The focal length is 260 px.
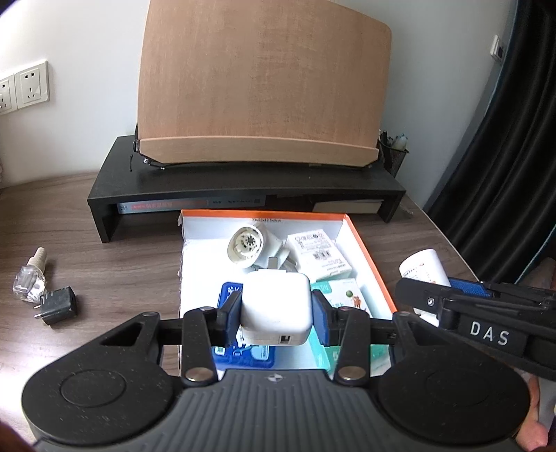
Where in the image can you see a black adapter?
(57,304)

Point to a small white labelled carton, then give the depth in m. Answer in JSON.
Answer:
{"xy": [318, 248], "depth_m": 0.333}

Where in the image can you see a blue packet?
[227, 291]

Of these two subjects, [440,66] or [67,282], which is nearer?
[67,282]

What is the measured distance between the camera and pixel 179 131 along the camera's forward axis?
0.31 metres

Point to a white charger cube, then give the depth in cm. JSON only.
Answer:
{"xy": [276, 306], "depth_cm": 13.7}

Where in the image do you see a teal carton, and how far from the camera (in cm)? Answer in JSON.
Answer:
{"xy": [351, 296], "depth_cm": 28.0}

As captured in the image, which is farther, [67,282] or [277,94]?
[277,94]

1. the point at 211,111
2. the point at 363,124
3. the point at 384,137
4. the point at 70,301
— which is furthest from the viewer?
the point at 384,137

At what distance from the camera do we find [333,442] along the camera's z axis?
3.8cm

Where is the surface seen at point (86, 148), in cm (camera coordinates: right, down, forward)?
(-37.6, -17.5, 38.5)

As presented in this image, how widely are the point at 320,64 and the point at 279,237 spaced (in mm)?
269

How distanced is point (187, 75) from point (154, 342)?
32.8cm

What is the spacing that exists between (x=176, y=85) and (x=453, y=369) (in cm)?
37.4

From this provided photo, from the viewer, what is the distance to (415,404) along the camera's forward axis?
0.144 feet

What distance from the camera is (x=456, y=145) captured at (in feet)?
2.23

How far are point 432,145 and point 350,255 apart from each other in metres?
0.57

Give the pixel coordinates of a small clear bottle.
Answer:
[30, 280]

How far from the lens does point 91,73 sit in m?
0.29

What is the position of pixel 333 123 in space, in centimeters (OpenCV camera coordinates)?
(8.9, -18.2, 37.8)

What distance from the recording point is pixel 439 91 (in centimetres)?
51.8

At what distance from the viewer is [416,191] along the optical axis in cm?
78.4

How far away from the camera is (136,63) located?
0.32 meters
